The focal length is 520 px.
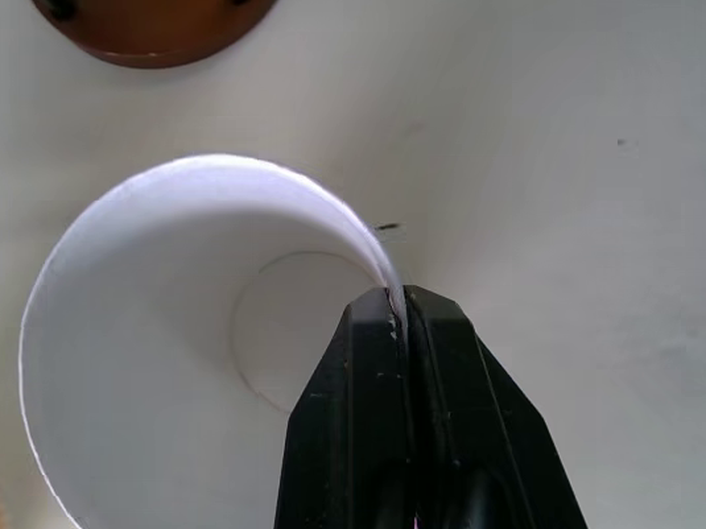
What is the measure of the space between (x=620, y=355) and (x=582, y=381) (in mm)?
14

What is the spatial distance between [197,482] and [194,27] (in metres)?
0.141

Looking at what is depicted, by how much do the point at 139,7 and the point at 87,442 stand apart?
14.6 cm

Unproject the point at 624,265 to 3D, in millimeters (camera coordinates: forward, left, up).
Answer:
(161, -83, 0)

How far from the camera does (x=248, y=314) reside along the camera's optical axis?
15.3 cm

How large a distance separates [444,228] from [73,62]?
143 millimetres

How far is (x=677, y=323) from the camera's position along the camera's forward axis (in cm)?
15.9

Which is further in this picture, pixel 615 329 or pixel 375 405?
pixel 615 329

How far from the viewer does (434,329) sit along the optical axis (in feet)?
0.244

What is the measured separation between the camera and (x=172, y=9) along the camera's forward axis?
0.565 ft

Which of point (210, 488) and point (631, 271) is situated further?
point (631, 271)

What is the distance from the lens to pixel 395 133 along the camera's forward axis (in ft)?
0.557

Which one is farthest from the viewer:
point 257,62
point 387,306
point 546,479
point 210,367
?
point 257,62

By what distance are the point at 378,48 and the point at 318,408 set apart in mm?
142

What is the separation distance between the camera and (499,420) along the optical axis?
0.063 meters

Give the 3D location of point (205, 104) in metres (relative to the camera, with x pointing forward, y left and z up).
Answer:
(0.176, 0.050, 0.054)

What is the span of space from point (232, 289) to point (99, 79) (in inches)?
3.81

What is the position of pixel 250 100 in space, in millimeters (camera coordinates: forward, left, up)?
(175, 35, 55)

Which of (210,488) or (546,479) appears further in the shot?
(210,488)

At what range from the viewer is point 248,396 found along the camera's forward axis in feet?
0.488

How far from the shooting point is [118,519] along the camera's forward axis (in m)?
0.089

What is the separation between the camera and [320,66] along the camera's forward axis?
0.572 feet

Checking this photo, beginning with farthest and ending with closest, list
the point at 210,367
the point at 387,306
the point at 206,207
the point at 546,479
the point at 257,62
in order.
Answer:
the point at 257,62, the point at 210,367, the point at 206,207, the point at 387,306, the point at 546,479
